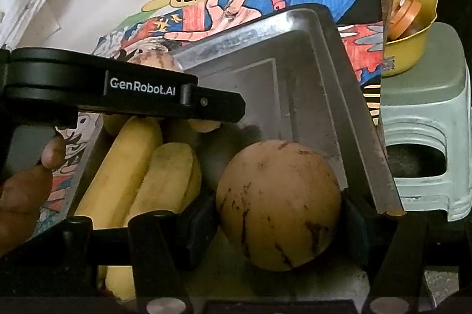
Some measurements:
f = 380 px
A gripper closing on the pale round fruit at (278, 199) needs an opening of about 4 cm.
